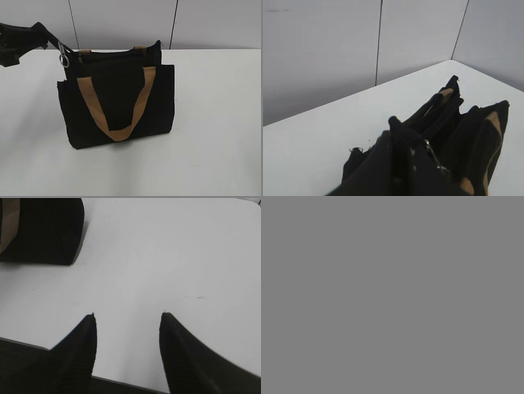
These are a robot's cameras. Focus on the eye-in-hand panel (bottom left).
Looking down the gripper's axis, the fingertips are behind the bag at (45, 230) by 0.284 m.
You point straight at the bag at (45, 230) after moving 0.149 m left and 0.017 m up.
